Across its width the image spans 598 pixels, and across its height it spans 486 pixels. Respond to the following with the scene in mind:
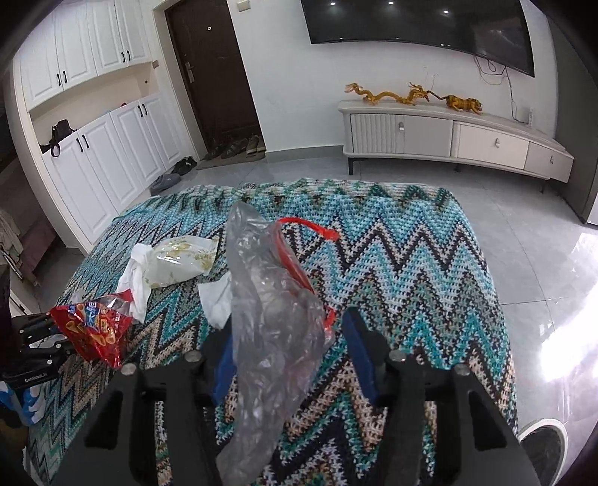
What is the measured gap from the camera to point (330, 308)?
6.42 inches

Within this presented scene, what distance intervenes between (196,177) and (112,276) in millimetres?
1838

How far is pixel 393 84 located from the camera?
1.01 meters

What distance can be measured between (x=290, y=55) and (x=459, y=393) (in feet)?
5.21

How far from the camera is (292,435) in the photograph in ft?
0.34

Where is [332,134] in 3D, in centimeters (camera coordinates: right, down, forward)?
(24.4, -78.1, 137.6)

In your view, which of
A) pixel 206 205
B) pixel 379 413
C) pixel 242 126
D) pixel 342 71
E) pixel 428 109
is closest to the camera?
pixel 379 413

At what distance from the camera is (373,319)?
149 millimetres

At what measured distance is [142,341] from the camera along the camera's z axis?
16.6 centimetres

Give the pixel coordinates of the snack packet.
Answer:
(93,329)

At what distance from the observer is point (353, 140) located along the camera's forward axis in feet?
3.63

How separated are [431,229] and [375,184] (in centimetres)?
9.0

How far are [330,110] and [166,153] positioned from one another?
1684 mm

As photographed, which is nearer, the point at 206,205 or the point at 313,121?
the point at 206,205

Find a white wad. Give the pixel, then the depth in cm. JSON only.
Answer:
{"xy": [217, 299], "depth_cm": 16.0}

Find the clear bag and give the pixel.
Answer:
[269,322]

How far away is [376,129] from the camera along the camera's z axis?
1028 mm

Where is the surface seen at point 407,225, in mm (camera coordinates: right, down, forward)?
(109, -26, 207)

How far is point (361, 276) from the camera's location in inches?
7.00
